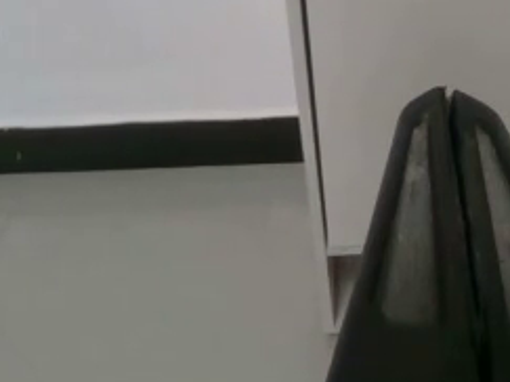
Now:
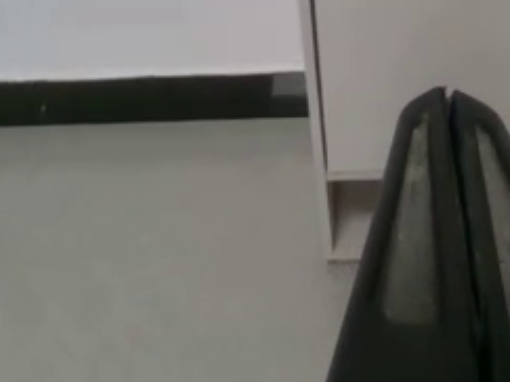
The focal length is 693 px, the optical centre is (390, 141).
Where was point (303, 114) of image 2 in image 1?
[297, 158]
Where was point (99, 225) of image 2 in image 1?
[76, 291]
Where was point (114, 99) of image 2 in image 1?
[94, 147]
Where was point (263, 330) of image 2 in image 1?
out of view
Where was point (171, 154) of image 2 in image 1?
[156, 207]
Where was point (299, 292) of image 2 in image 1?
[294, 371]
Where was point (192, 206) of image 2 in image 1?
[178, 269]
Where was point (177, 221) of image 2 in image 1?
[161, 286]
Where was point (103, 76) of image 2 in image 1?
[82, 123]
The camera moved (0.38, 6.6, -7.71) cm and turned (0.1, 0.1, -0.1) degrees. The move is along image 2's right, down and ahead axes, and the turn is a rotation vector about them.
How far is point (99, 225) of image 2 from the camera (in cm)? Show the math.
In image 1: (76, 291)
Lens distortion: small
Corrected for the turn = (76, 291) rotated by (-0.1, -0.1, 0.1) degrees = (74, 292)
Parallax in y = 292 - 225 = 67 px
Pixels from centre = 292 - 141 = 151 px
Depth = (focal length * move down - pixels from centre * move ahead) / parallax = (693 * 6.6 - 151 * (-7.71)) / 67 = (4573.8 - (-1164.21)) / 67 = 5738.01 / 67 = 85.6 cm
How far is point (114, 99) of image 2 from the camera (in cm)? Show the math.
In image 1: (94, 147)
Lens distortion: small
Corrected for the turn = (94, 147) rotated by (-0.1, -0.1, 0.1) degrees = (93, 148)
Parallax in y = 148 - 99 = 49 px
Pixels from centre = 148 - 141 = 7 px
Depth = (focal length * move down - pixels from centre * move ahead) / parallax = (693 * 6.6 - 7 * (-7.71)) / 49 = (4573.8 - (-53.97)) / 49 = 4627.77 / 49 = 94.4 cm
